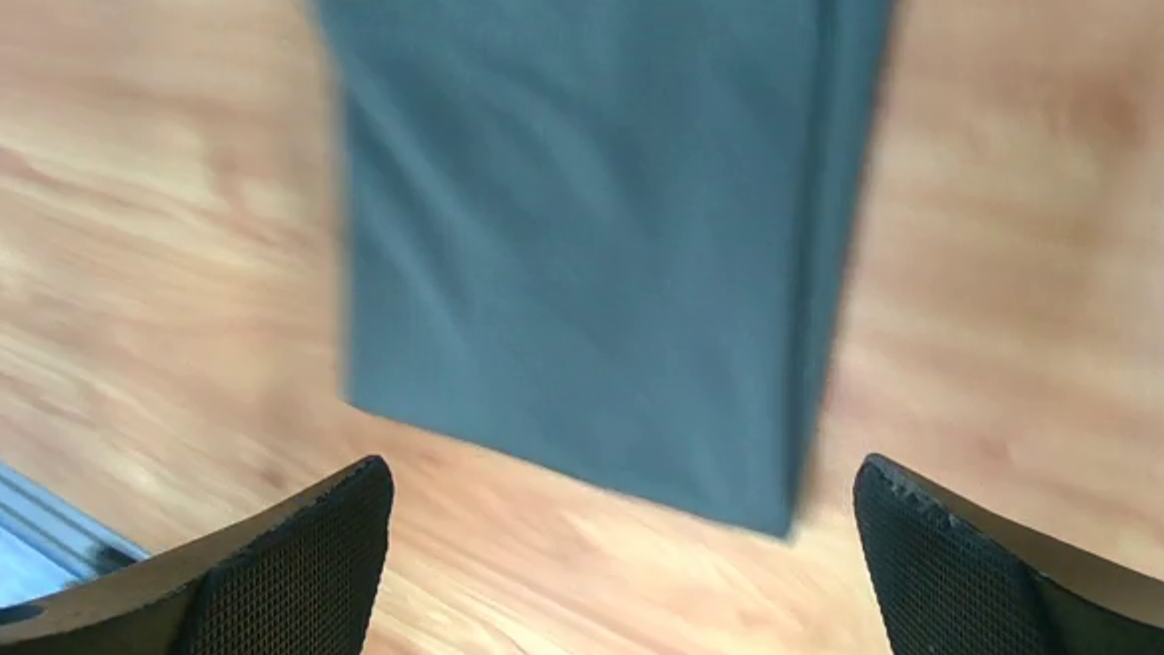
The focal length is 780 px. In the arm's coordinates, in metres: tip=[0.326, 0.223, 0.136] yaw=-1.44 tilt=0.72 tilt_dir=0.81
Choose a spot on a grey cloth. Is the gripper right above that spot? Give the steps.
Grey cloth: pixel (609, 94)
Going straight down, the gripper lands at: (810, 327)
Offset right in the picture ≈ -0.068 m
Offset up in the picture ≈ 0.072 m
Picture right, in the arm's axes = (cos(yaw), sin(yaw)) = (cos(-1.44), sin(-1.44)) = (0.130, -0.991)
Picture up, in the arm's axes = (-sin(yaw), cos(yaw)) = (0.991, 0.130)
Move = offset right × picture right + offset up × picture up = -0.068 × (0.130, -0.991) + 0.072 × (0.991, 0.130) = (0.063, 0.077) m
Goal = tip + move = (0.326, 0.223) + (0.063, 0.077) = (0.389, 0.300) m
Distance to move = √(0.063² + 0.077²) = 0.099 m
Lined up (within 0.02 m)? 0.099 ≥ 0.02, so no
